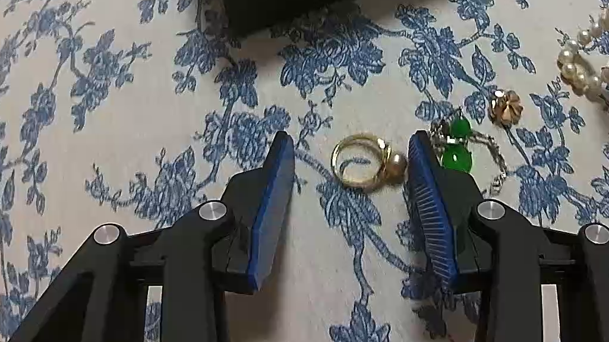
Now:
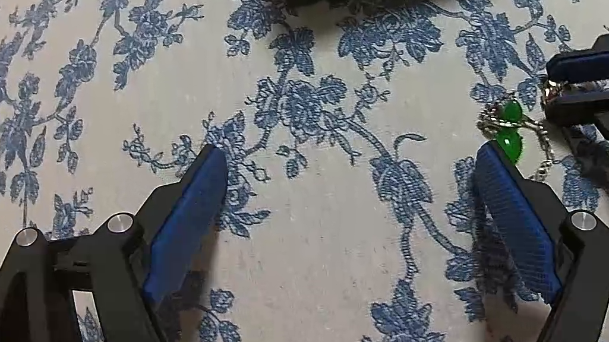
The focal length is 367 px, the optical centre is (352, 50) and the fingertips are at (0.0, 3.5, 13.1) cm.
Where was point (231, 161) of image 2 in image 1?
[183, 195]
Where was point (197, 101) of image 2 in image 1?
[149, 139]
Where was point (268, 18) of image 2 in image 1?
[212, 52]
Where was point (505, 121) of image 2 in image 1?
[453, 138]
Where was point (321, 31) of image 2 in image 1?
[264, 62]
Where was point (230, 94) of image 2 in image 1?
[180, 130]
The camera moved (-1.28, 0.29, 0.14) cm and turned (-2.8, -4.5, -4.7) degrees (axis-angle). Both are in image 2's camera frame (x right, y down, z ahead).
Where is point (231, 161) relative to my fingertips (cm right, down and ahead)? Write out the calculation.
Same point in image 1: (183, 195)
Lens distortion: too large to triangulate
Depth by eye ≈ 12.1 cm
Right of the camera ≈ -4.3 cm
Down from the camera ≈ 3.9 cm
Offset = (right, down, depth) - fingertips = (-4.3, 3.9, 12.1) - (0.0, 3.5, 13.1) = (-4.3, 0.4, -1.0) cm
Is that point where the fingertips would close? maybe
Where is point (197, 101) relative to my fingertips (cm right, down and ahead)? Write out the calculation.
Same point in image 1: (149, 139)
Lens distortion: too large to triangulate
Depth by eye ≈ 13.4 cm
Right of the camera ≈ -6.1 cm
Down from the camera ≈ 2.0 cm
Offset = (right, down, depth) - fingertips = (-6.1, 2.0, 13.4) - (0.0, 3.5, 13.1) = (-6.1, -1.5, 0.3) cm
Is that point where the fingertips would close? no
